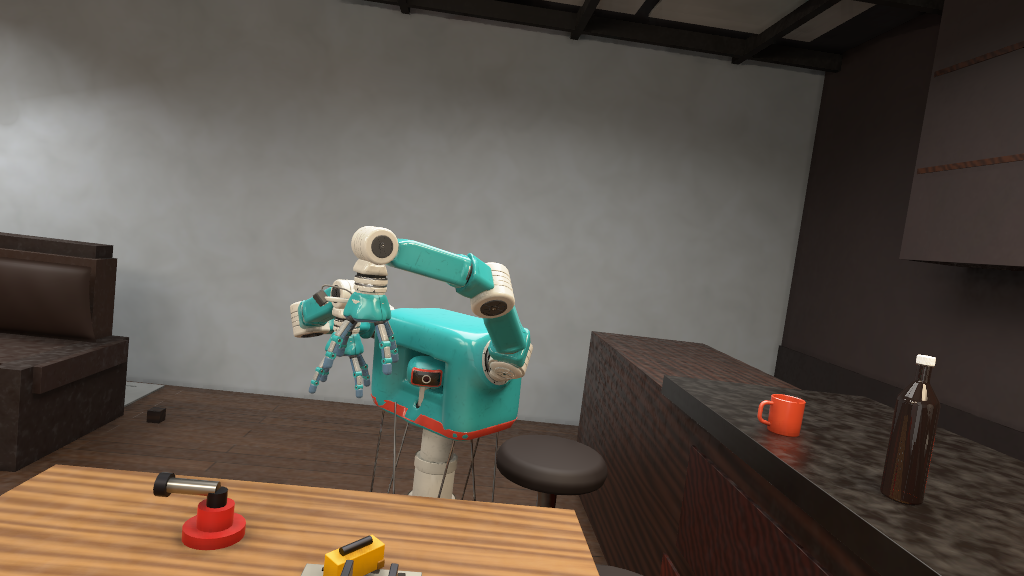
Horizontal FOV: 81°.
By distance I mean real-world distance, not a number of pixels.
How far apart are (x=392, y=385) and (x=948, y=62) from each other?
319.2cm

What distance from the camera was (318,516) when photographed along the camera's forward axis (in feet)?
4.192

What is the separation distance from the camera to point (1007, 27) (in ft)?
8.912

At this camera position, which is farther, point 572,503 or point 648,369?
point 572,503

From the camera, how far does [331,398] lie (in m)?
4.785

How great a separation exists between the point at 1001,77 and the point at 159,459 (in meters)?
4.624

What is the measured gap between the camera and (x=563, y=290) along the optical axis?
4840 millimetres

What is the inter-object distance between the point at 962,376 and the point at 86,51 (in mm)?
6071

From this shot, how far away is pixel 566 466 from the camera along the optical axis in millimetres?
1982

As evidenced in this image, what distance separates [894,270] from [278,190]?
4.325 meters

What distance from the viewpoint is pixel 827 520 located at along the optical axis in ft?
3.981

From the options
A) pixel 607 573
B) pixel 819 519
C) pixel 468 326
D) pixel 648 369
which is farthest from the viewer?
pixel 648 369

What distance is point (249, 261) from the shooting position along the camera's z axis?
464.4 cm

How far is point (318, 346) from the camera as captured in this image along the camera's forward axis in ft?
15.553

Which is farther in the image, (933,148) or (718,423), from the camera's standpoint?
(933,148)

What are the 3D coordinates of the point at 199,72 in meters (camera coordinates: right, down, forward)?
(-2.333, -1.609, 4.495)

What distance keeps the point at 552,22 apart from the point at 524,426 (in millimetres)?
3074

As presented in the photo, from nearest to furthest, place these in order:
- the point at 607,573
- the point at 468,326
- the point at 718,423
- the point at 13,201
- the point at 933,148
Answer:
the point at 607,573 < the point at 468,326 < the point at 718,423 < the point at 933,148 < the point at 13,201

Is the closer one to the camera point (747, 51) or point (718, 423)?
point (718, 423)

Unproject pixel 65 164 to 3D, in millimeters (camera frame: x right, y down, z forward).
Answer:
(-3327, -920, 4486)

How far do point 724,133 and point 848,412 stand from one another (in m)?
3.318

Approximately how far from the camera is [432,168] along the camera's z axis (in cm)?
468.0

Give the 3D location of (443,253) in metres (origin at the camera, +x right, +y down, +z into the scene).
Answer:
(-0.131, -0.066, 1.151)
